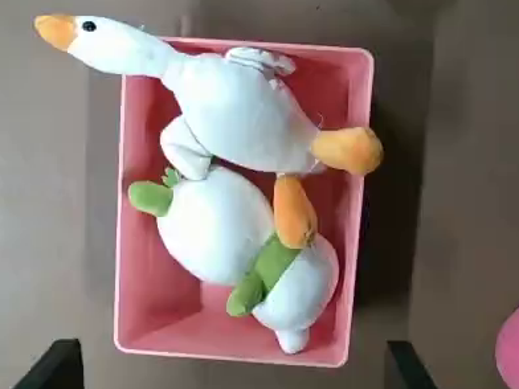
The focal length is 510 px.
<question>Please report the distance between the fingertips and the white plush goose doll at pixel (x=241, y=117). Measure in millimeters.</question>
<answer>350</answer>
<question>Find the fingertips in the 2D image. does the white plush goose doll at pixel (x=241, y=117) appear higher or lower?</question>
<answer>higher</answer>
